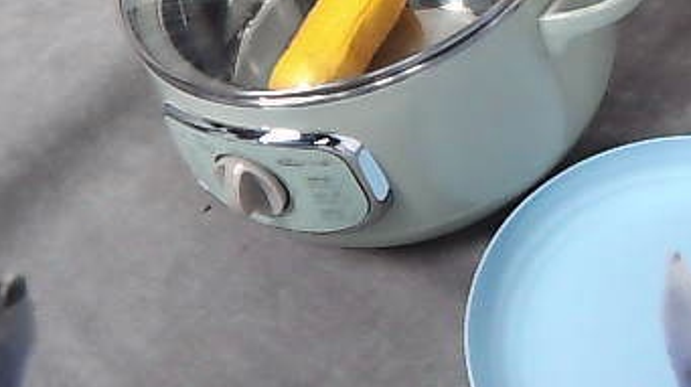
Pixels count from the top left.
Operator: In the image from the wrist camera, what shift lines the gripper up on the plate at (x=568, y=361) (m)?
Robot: 0.097 meters to the right; 0.178 meters down
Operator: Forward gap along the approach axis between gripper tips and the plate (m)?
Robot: 0.232 meters
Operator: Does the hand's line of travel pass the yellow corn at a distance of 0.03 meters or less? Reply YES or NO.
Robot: NO
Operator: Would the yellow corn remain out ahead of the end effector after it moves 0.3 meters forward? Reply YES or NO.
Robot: YES
